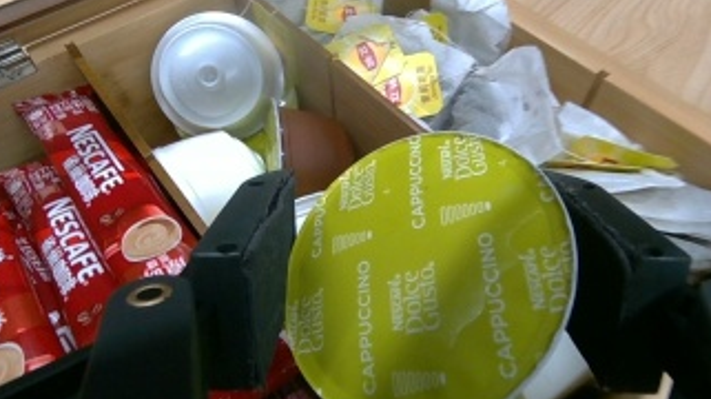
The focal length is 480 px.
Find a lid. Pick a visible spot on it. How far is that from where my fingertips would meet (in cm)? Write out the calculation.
Where the fingertips would meet: pixel (408, 211), depth: about 11.4 cm
Lid: pixel (430, 284), depth: about 7.1 cm
Forward = object depth - fingertip depth = 7.1 - 11.4 = -4.3 cm
Right of the fingertips: about 0.0 cm
Down from the fingertips: about 0.8 cm
Total distance = sqrt(forward^2 + right^2 + down^2) = sqrt((-4.3)^2 + 0.0^2 + 0.8^2) = 4.4 cm
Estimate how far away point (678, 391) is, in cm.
6.2
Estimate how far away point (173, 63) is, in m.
0.172
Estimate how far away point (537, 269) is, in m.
0.067
